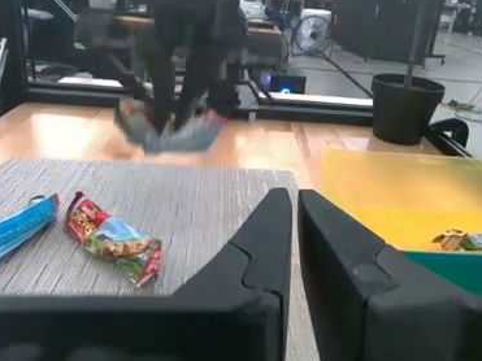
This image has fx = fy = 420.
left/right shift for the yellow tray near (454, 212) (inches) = right: 8.7
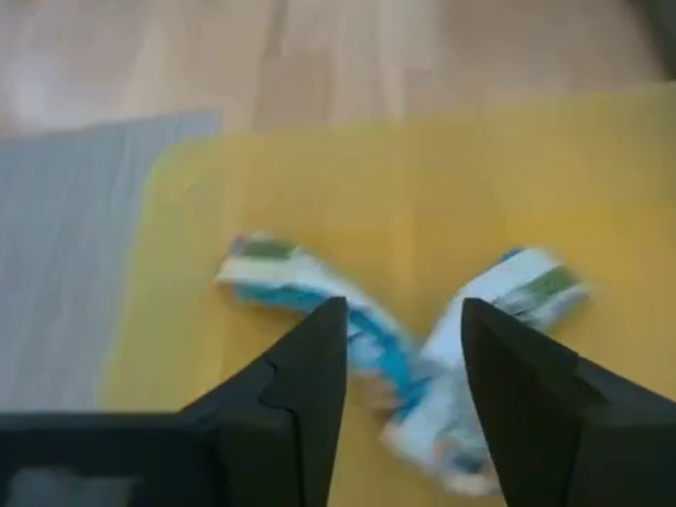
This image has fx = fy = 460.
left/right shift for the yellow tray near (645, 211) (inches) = right: 4.9
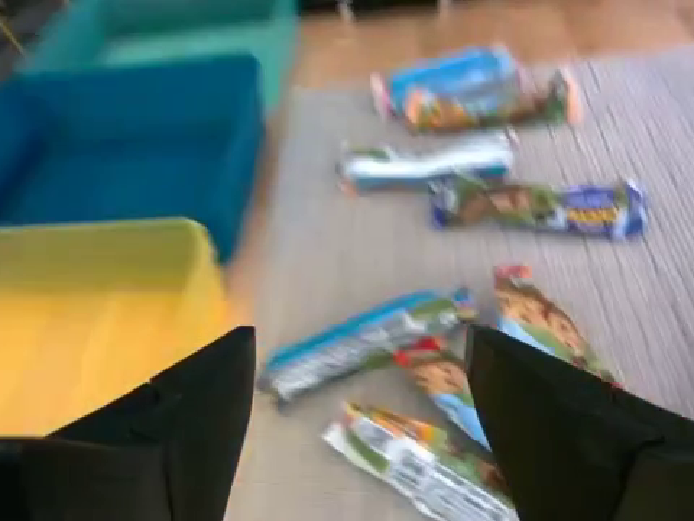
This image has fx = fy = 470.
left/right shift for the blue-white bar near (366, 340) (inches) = right: 1.0
